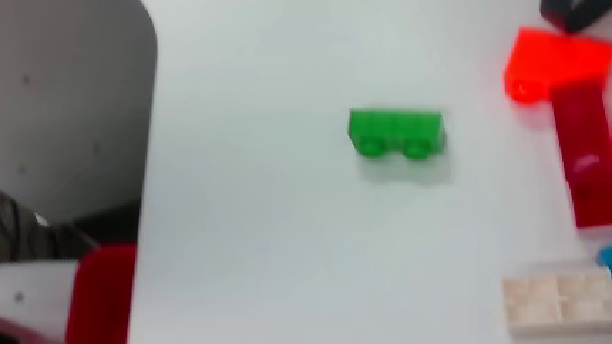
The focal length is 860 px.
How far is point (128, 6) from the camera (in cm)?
78.2
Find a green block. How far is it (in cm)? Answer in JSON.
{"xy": [396, 132], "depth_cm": 29.8}
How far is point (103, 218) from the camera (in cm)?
113.7
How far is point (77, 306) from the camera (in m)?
0.771
